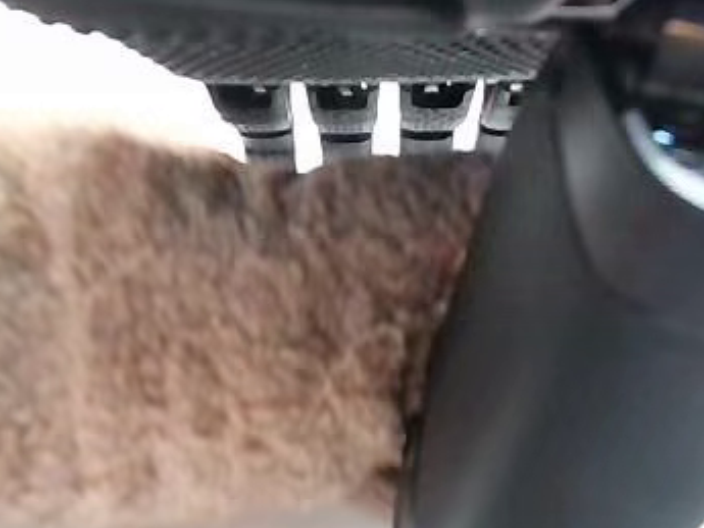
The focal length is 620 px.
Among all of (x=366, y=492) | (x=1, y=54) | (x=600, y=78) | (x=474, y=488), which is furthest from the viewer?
(x=1, y=54)

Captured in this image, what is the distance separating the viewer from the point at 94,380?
0.308ft

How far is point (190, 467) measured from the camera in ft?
0.31

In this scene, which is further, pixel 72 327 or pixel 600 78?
pixel 72 327

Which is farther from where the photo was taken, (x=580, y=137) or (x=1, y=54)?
(x=1, y=54)

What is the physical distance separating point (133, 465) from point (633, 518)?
2.68 inches

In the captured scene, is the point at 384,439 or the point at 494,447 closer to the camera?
the point at 494,447

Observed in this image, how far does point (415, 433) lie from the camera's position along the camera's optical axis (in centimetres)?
9.1

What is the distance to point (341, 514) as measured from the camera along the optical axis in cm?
11.0

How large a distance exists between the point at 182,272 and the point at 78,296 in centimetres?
1.5

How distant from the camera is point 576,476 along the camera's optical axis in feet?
0.22

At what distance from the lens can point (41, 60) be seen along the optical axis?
0.17 m

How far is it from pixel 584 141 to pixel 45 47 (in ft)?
0.55

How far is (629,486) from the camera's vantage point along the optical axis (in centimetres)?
6.6

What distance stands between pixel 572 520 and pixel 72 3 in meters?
0.08

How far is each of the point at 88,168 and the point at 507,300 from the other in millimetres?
69

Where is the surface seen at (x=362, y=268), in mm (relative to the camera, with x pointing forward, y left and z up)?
(95, -2, -1)

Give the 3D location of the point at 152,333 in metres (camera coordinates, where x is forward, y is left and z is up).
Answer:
(0.095, 0.030, -0.010)

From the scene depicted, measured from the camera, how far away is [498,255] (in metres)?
0.07

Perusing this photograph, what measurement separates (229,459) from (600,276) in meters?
0.06

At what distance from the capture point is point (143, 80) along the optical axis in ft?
0.59

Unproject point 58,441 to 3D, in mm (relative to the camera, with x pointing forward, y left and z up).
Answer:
(93, 42, -25)

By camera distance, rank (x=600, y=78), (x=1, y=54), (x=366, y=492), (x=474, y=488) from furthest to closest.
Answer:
1. (x=1, y=54)
2. (x=366, y=492)
3. (x=474, y=488)
4. (x=600, y=78)
